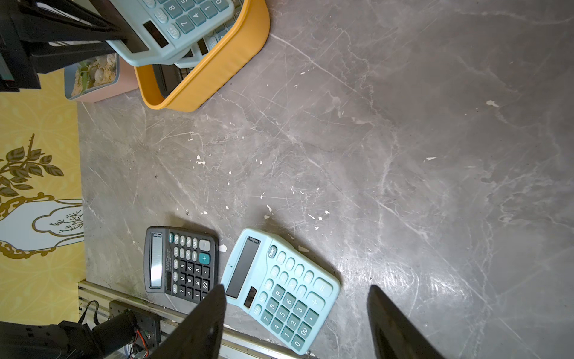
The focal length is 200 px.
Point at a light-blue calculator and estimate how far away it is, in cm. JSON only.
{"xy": [276, 284], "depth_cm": 28.1}
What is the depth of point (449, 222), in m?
0.213
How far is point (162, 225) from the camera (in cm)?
43.2
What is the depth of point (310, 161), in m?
0.281
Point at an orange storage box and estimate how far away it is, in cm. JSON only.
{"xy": [240, 45], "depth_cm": 27.6}
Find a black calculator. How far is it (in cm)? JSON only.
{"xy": [180, 252], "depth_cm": 37.0}
